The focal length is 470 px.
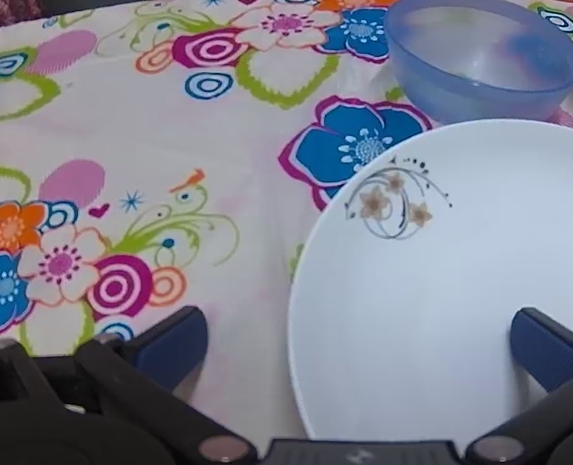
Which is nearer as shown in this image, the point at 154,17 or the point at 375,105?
the point at 375,105

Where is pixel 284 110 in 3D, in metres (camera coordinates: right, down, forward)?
(-0.002, -0.059, 0.224)

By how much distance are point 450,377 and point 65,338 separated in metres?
0.133

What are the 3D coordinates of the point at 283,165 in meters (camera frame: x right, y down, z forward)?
(-0.002, -0.029, 0.201)

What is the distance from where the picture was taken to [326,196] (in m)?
0.189

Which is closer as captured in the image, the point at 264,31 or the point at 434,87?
the point at 434,87

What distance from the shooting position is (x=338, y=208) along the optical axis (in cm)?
14.8

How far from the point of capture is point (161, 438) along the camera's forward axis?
0.070 meters

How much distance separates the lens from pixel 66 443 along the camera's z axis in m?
0.061

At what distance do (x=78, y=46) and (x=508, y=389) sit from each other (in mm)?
317

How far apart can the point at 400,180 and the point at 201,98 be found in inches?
4.99

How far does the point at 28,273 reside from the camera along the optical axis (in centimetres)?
17.3

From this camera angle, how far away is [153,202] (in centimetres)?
19.3

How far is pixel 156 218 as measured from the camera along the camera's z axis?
18.8 cm

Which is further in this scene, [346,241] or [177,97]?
[177,97]

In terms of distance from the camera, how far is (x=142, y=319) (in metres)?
0.160

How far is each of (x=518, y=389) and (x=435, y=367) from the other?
28 mm

